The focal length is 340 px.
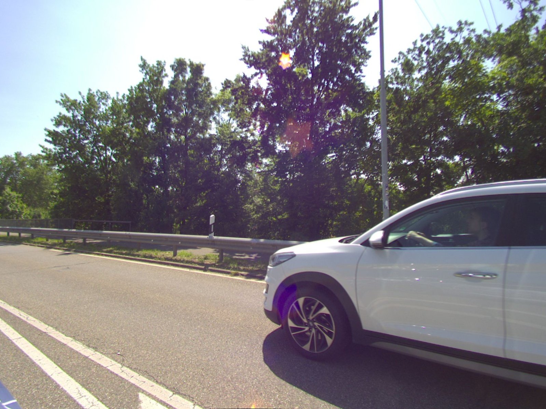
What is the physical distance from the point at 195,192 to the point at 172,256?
505 centimetres

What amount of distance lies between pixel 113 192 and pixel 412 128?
62.2 feet

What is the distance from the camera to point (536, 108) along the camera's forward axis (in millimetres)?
10307

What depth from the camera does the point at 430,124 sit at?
10.6 metres

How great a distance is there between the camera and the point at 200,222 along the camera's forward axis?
17273 millimetres

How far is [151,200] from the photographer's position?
63.2 ft

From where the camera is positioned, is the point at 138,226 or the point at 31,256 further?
the point at 138,226

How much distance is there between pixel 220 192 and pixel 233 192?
0.84 meters

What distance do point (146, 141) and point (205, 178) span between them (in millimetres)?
4395

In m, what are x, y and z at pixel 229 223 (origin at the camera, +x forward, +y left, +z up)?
(16.92, 2.19, -0.90)

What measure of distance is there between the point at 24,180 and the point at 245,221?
7997cm

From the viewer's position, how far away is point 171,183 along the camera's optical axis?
18074mm

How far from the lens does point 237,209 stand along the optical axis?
55.1 ft

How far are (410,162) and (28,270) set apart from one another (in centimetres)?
1264

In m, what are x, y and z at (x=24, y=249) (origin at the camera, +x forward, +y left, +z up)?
(15.09, 11.50, -2.02)

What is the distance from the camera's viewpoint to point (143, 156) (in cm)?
1758

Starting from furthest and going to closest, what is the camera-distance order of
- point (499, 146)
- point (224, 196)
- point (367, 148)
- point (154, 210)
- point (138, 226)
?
point (138, 226) > point (154, 210) > point (224, 196) > point (367, 148) > point (499, 146)

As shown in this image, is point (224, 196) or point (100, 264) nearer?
point (100, 264)

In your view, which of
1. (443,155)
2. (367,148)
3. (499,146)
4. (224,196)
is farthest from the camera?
(224,196)

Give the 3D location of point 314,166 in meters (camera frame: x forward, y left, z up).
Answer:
(12.96, -1.54, 1.38)

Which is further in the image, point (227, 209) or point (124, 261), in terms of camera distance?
point (227, 209)

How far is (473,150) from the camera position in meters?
10.1

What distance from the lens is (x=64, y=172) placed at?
72.7 ft
